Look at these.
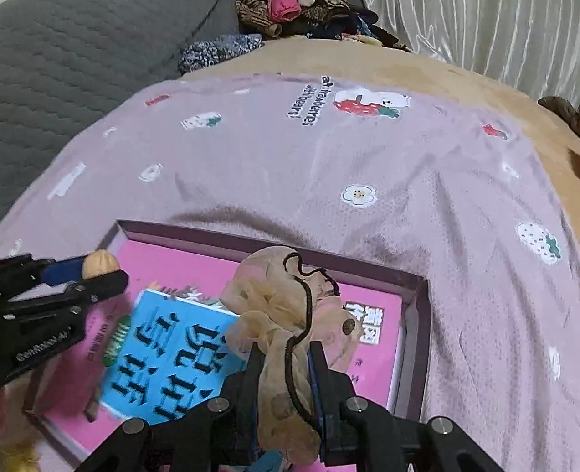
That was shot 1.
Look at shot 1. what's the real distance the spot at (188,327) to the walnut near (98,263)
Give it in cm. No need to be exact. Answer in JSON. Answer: {"estimate_cm": 9}
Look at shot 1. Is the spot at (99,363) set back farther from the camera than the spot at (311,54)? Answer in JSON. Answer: {"estimate": false}
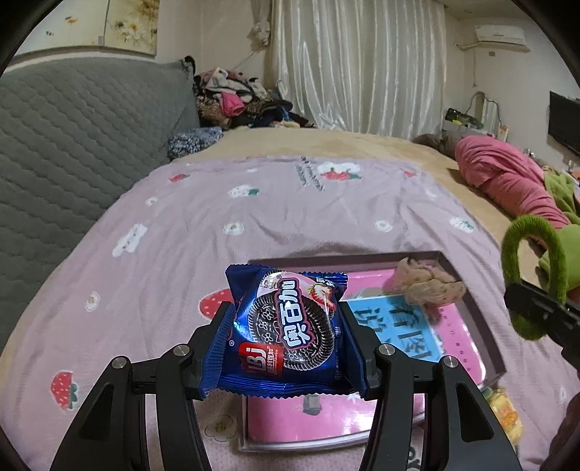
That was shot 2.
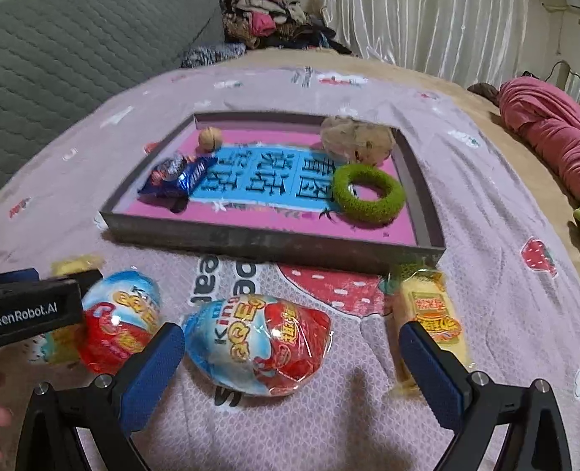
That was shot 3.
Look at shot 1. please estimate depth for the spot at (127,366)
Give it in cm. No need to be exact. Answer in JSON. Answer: {"estimate_cm": 19}
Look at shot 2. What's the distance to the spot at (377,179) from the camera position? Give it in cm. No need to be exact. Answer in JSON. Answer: {"estimate_cm": 58}
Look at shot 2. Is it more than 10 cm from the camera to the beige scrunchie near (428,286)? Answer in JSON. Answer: {"estimate": true}
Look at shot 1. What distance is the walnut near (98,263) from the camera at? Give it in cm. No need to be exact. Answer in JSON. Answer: {"estimate_cm": 18}
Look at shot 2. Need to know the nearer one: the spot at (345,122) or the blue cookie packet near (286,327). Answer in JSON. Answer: {"estimate": "blue cookie packet near (286,327)"}
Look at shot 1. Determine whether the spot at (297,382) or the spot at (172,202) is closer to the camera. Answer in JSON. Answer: {"estimate": "spot at (297,382)"}
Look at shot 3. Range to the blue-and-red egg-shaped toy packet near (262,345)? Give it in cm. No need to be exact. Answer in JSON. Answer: {"estimate_cm": 10}
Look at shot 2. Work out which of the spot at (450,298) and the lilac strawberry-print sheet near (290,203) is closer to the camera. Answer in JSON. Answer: {"estimate": "spot at (450,298)"}
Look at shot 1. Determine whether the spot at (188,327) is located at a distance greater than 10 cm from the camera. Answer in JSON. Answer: {"estimate": true}
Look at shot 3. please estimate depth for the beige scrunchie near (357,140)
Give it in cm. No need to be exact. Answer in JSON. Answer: {"estimate_cm": 26}
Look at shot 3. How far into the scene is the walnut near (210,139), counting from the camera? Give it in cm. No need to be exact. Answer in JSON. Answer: {"estimate_cm": 30}
